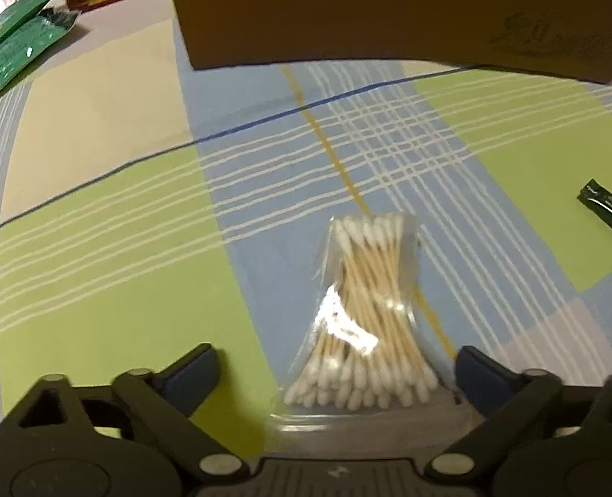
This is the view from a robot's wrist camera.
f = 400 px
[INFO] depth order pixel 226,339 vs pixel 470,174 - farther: pixel 470,174
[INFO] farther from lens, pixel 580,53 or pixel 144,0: pixel 144,0
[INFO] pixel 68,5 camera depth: 32 centimetres
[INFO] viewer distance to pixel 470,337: 15 centimetres
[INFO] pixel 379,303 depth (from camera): 15 centimetres
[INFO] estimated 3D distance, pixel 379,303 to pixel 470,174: 10 centimetres
